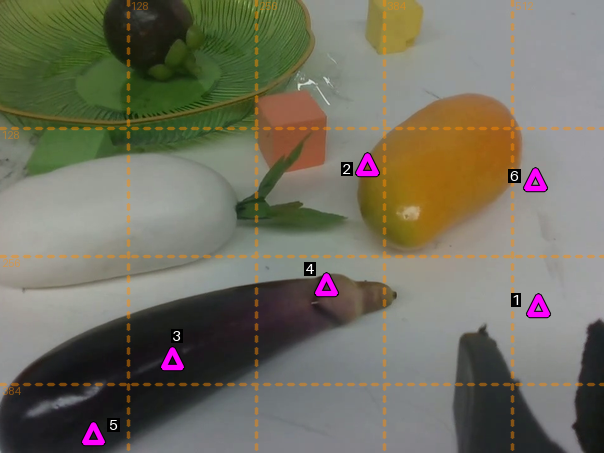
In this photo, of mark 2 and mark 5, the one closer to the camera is mark 5.
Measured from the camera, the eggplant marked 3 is 20.7 centimetres away.
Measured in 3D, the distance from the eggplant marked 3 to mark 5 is 3.5 centimetres.
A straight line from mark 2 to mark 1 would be 10.8 centimetres long.
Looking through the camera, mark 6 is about 34.8 centimetres away.
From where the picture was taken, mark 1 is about 27.5 centimetres away.
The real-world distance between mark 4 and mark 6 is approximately 17.4 centimetres.
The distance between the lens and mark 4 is 25.0 centimetres.
